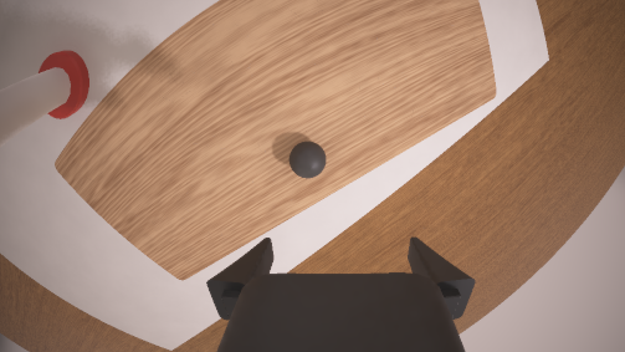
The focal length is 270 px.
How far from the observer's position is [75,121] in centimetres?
26.6

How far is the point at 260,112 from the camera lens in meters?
0.334

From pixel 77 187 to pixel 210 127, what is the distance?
253 mm

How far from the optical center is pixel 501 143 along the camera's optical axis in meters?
1.370

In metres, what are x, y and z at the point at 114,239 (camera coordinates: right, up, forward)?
(-0.349, -0.104, 0.372)

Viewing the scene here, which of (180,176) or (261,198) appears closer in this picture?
(180,176)

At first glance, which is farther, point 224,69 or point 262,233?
point 262,233

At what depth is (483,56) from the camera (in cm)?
35.0

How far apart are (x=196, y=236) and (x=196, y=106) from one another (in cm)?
21.6

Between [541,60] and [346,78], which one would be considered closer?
[346,78]

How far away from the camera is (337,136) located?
1.230ft

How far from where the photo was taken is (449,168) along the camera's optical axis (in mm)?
1367

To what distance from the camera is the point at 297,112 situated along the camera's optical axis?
0.345 m

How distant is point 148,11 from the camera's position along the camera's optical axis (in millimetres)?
234

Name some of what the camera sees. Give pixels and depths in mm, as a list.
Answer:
- ball (307, 159): 331 mm

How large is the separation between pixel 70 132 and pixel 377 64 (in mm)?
446

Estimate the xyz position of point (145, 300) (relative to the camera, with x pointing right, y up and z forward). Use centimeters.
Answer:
(-36.9, -26.0, 46.0)

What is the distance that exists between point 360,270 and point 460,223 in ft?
2.569
